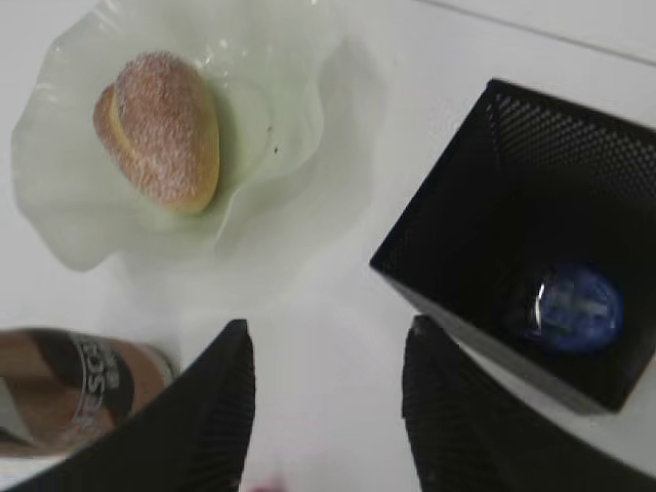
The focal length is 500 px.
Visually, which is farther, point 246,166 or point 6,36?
point 6,36

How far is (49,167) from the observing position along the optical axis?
1.064 ft

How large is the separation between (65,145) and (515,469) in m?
0.349

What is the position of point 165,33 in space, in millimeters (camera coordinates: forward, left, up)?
(359, 116, 137)

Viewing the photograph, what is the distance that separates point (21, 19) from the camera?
0.497 meters

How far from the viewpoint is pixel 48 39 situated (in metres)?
0.465

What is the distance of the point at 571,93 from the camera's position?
0.853 ft

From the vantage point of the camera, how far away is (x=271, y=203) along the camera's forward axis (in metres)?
0.304

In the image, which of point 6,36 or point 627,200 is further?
point 6,36

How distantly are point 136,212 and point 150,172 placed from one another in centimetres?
5.6

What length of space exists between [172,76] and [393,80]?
129 mm

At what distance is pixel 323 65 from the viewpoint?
0.293m

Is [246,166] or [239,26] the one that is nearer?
[246,166]

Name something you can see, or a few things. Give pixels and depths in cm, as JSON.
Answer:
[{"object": "bread", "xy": [159, 128], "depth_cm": 27.5}]

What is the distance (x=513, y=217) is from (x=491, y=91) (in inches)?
3.12

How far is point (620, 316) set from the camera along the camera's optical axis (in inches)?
7.74

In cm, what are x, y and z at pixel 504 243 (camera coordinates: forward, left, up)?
(22.8, -7.9, -0.8)

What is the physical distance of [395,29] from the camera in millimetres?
319
